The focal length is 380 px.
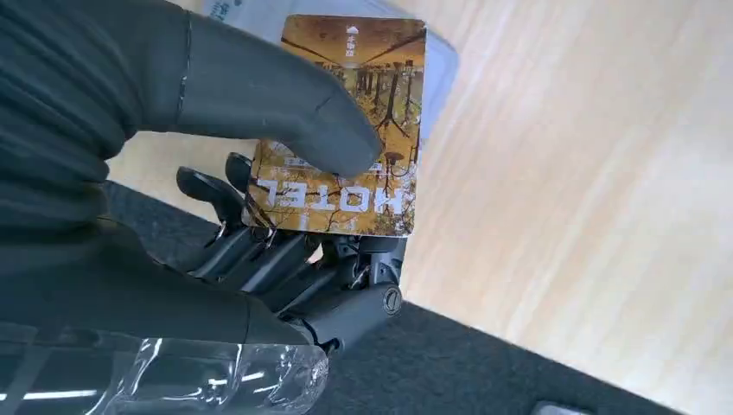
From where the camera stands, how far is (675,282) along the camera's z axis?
28.7 cm

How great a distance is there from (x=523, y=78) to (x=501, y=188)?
0.071 m

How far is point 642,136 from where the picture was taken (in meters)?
0.257

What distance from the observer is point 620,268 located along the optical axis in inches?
10.82

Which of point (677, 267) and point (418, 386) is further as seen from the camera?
point (418, 386)

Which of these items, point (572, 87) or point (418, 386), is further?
point (418, 386)

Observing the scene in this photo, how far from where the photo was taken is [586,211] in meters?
0.261

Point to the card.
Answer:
(393,130)

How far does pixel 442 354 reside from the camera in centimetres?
113.2

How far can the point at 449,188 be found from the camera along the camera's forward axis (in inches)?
9.48

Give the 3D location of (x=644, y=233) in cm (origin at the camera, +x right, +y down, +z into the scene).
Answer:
(20.5, 1.7, 27.3)

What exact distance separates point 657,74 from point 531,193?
0.117 meters

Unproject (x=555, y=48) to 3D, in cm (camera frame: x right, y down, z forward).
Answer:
(11.9, -10.2, 23.5)

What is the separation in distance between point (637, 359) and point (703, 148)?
6.62 inches

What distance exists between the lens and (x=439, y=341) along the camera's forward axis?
112.1 centimetres

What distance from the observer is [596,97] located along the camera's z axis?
246 millimetres

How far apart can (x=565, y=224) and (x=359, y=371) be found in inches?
38.32
